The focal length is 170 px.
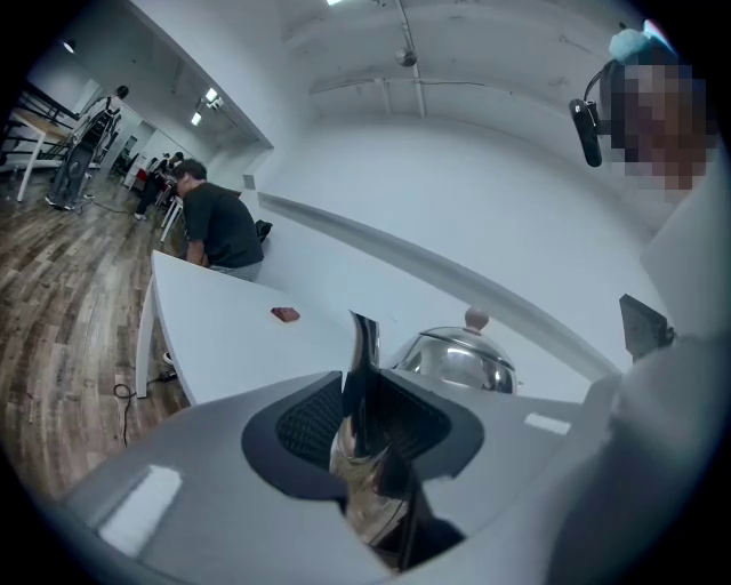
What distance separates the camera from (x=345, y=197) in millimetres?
1349

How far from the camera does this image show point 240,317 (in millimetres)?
477

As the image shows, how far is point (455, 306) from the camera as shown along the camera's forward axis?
1.037 m

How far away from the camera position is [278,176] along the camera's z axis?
1.819 meters

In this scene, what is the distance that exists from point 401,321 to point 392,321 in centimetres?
6.2

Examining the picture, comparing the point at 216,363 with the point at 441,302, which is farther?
the point at 441,302

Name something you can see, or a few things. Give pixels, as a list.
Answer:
- thin metal spout (362,353)

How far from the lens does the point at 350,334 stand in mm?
1121

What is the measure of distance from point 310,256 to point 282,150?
5.906ft

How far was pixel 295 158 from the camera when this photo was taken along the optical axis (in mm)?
1811

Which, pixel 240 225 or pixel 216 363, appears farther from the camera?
pixel 240 225

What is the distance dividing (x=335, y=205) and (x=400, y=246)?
666mm

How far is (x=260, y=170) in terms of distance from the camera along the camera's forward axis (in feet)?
5.926

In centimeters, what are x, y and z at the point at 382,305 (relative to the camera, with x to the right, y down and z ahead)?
(12.7, 11.1, 119.7)

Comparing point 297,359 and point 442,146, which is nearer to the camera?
point 297,359

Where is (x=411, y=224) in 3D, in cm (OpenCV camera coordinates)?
(32.3, -44.4, 110.3)

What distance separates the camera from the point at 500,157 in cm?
98.6

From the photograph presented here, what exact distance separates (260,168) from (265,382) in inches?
102.34
